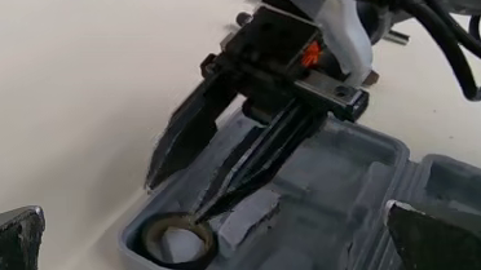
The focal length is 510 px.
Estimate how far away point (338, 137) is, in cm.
37.0
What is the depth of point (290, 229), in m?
0.30
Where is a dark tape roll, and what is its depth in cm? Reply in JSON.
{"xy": [158, 224], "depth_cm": 28.9}
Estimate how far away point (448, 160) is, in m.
0.34
